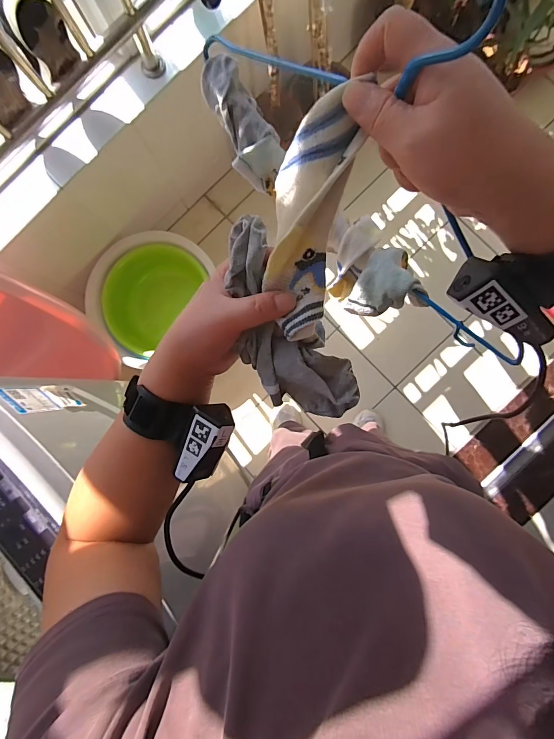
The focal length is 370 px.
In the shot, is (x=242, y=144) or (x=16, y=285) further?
(x=16, y=285)

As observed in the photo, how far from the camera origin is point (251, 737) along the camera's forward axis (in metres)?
0.17

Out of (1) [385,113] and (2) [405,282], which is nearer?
(1) [385,113]

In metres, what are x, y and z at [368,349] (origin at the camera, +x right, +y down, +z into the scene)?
(0.345, -0.075, 1.377)

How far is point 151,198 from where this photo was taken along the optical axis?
1279mm

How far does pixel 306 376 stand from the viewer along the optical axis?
285mm

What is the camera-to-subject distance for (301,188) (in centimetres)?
24.1

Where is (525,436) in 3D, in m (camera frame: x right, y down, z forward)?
(0.895, 0.241, 1.314)

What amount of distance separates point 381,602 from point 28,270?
122.3 centimetres

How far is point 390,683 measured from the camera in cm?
17.4

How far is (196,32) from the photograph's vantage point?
0.98 meters

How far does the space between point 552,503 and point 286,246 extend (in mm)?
1496

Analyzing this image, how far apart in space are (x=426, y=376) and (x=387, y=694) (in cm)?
130.1

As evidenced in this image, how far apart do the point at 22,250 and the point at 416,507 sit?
1182 mm

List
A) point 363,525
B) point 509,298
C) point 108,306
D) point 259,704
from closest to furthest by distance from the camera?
point 259,704
point 509,298
point 363,525
point 108,306

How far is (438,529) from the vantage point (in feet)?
0.77

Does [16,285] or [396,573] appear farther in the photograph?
[16,285]

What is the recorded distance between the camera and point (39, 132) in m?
0.95

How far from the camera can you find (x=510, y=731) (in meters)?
0.15

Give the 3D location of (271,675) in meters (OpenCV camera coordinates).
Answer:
(-0.003, 0.158, 0.189)

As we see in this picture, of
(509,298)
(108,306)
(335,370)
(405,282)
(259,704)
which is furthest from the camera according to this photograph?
(108,306)

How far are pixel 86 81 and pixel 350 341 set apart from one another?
1085mm

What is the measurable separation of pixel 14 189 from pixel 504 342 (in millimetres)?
1593
